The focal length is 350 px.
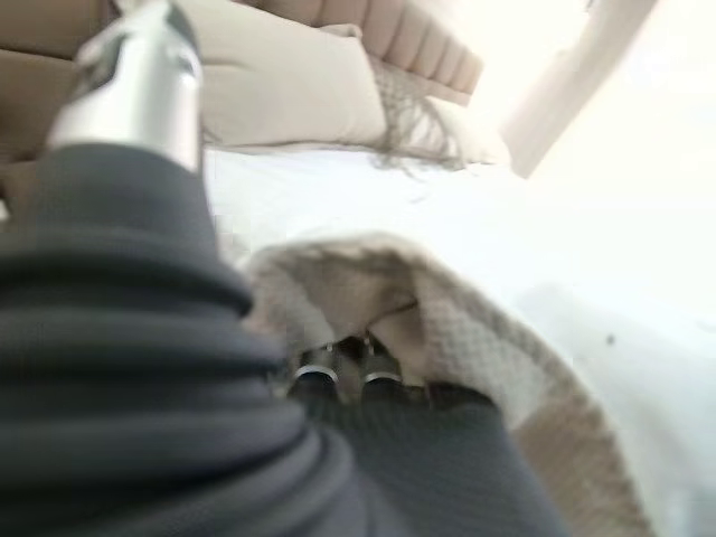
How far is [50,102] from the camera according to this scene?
2.290 ft

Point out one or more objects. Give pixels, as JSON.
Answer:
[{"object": "cloth", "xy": [449, 324]}]

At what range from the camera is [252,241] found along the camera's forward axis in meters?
0.493

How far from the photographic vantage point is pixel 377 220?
2.184 feet
